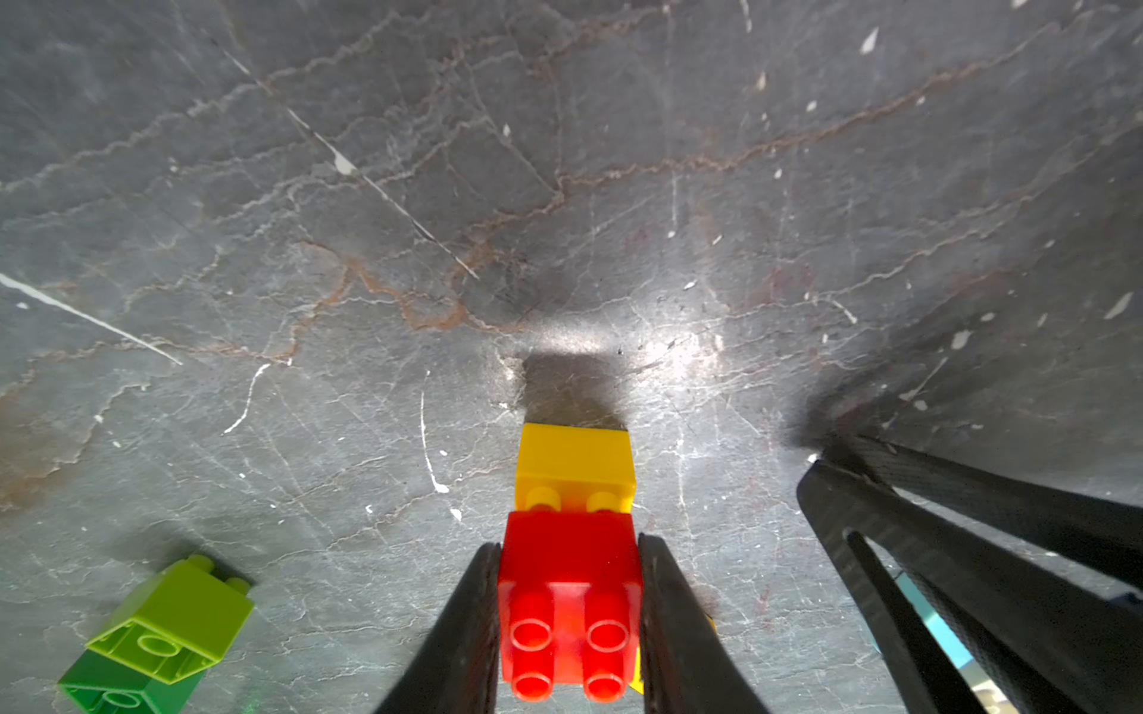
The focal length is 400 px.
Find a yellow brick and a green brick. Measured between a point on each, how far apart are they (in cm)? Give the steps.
Yellow brick: at (577, 464), depth ≈ 10.6 cm
Green brick: at (172, 628), depth ≈ 13.4 cm
Offset in the image plane ≈ 14.8 cm
Depth offset = 13.4 - 10.6 = 2.8 cm
Distance = √(offset in the image plane² + depth offset²) = √(14.8² + 2.8²) = 15.1 cm
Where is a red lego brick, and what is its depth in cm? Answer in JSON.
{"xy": [569, 591], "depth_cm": 8.2}
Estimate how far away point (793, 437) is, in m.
0.120
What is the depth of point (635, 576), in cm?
8.3
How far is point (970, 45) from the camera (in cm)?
7.5
